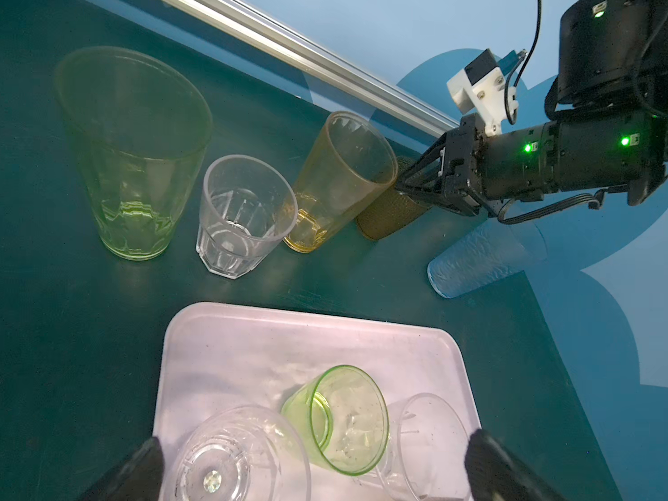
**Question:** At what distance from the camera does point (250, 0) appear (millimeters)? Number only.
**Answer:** 396

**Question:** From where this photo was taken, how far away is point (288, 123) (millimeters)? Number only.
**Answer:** 450

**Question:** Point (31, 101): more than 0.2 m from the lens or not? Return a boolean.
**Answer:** true

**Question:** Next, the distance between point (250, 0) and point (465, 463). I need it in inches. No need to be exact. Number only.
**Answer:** 20

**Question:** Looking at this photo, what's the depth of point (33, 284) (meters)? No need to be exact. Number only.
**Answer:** 0.21

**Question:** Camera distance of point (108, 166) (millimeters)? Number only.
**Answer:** 163

